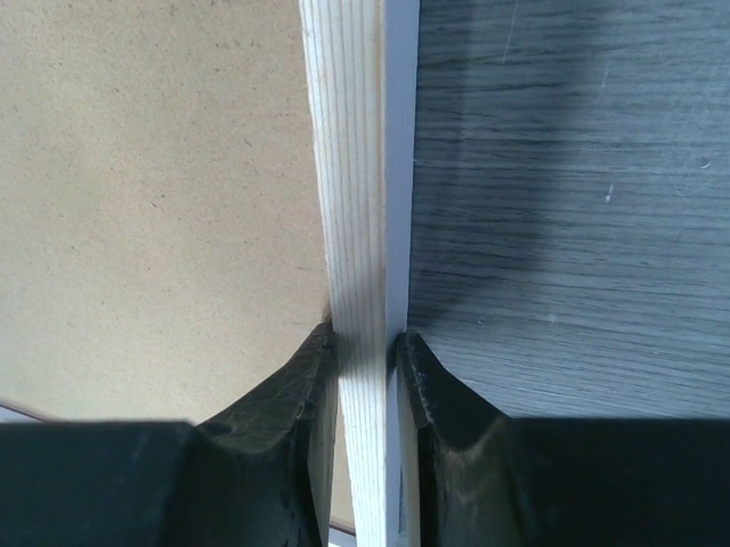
Less than 0.06 meters from the camera: is that where the point at (332,283) is? Write 1 for yes and 0 for no. 0
Less than 0.071 meters from the camera: is that where the point at (148,214) is? Write 1 for yes and 0 for no. 0
Less than 0.021 meters from the camera: is that where the point at (134,427) is? Write 1 for yes and 0 for no. 0
Less than 0.084 meters from the camera: is that where the point at (714,339) is? Write 1 for yes and 0 for no. 0
Less than 0.06 meters from the camera: is that where the point at (310,202) is? Write 1 for yes and 0 for no. 0
Less than 0.34 meters from the camera: is that where the point at (112,207) is? Write 1 for yes and 0 for no. 1
depth of the point at (696,349) 0.120 meters.
How far is the point at (134,427) to the point at (148,214)? 0.127 meters.
